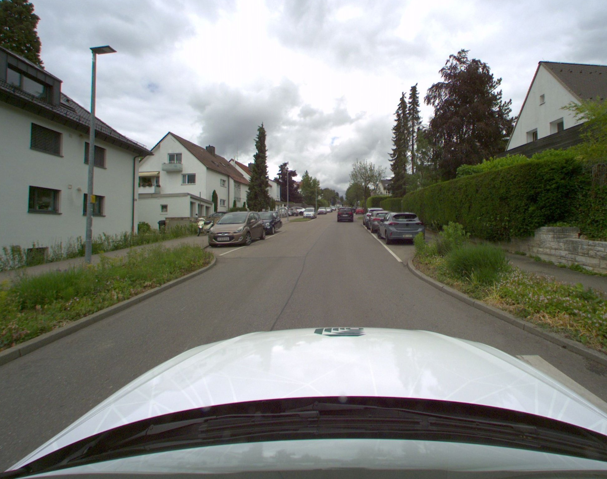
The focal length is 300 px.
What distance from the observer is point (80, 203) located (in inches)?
670

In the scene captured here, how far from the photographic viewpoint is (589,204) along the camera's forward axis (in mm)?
7061

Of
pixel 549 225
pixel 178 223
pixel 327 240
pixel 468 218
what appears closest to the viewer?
pixel 549 225

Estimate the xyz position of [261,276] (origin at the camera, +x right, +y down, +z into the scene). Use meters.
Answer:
(-0.96, 0.84, 7.46)

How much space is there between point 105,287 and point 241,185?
41.8 meters

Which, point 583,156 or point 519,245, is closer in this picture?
point 583,156

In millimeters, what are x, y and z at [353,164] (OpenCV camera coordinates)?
(6766, -9966, 39218)

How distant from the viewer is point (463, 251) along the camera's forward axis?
594 centimetres

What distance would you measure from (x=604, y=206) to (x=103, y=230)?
2245 centimetres

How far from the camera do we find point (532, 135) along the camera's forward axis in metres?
19.3

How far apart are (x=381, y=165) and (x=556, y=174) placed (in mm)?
31191

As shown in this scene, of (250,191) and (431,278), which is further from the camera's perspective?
(250,191)

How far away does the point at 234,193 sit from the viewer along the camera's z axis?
44317mm

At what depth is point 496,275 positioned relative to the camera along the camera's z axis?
546cm

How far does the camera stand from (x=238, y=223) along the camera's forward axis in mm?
14373

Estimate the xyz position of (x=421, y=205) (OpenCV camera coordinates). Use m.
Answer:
(7.78, -2.20, 18.91)

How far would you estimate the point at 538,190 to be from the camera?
7.80 metres

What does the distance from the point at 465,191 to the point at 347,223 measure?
16.9 m

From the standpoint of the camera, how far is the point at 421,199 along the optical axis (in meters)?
18.7

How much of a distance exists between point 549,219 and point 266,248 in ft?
31.7

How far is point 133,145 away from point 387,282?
64.2ft

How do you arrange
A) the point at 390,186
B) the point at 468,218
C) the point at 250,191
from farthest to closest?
the point at 390,186, the point at 250,191, the point at 468,218

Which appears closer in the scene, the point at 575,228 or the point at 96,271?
the point at 96,271
